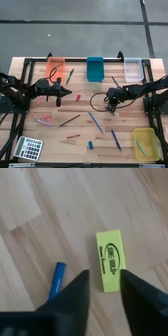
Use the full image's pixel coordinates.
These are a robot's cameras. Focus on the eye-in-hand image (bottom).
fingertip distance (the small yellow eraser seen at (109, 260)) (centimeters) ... 3
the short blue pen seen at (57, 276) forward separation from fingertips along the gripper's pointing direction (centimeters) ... 3
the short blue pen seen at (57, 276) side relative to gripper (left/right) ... left
